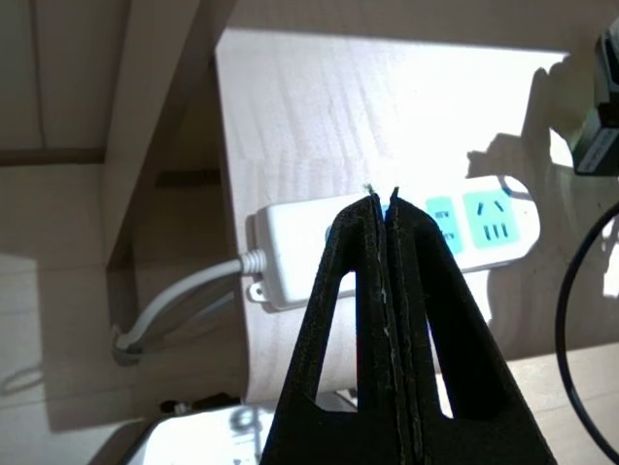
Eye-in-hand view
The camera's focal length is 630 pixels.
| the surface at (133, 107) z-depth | 62 centimeters |
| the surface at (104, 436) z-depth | 102 centimeters |
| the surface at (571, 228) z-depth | 43 centimeters |
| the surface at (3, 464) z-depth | 96 centimeters |
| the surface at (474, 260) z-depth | 36 centimeters |
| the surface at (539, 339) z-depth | 41 centimeters |
